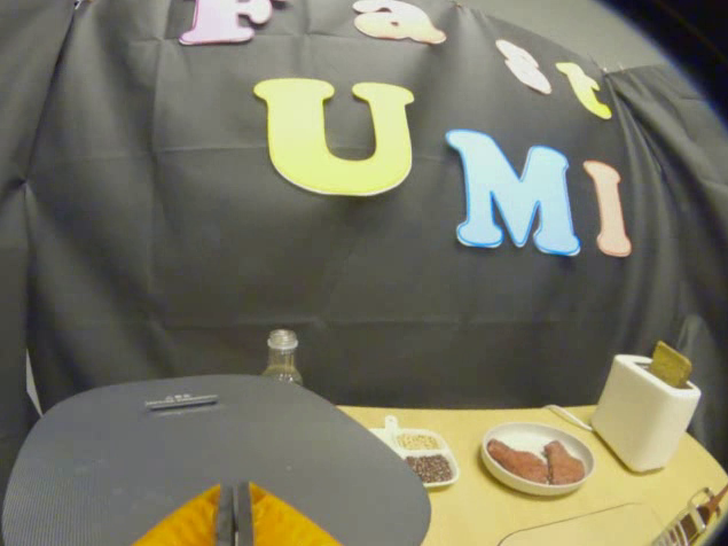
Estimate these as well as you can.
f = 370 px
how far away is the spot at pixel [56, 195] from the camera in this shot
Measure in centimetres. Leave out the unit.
58.5
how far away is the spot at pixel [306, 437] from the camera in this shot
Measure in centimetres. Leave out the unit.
18.9
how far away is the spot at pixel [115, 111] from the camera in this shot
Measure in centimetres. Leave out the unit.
62.5
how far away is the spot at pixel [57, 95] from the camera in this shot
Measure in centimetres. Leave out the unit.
58.2
